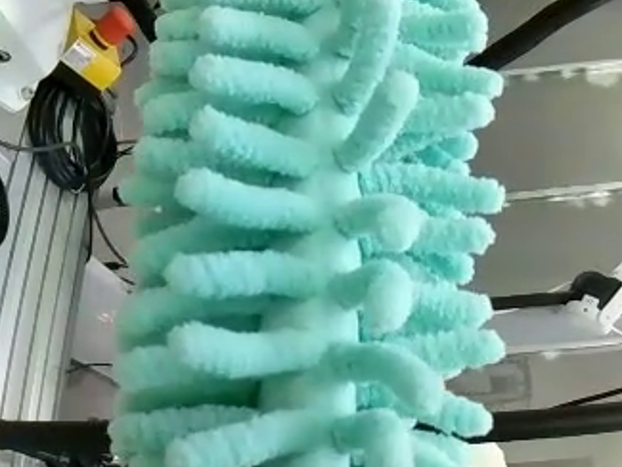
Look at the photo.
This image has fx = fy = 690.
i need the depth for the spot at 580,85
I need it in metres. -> It's roughly 2.619m from the lens.
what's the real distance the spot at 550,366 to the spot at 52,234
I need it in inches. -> Best guess: 86.9in.
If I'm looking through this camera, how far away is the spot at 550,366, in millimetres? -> Somewhere near 2528mm.
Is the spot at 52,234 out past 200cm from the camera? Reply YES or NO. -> NO.
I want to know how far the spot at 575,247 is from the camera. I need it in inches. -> Its depth is about 99.3in.
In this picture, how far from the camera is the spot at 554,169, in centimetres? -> Looks like 258.8cm.
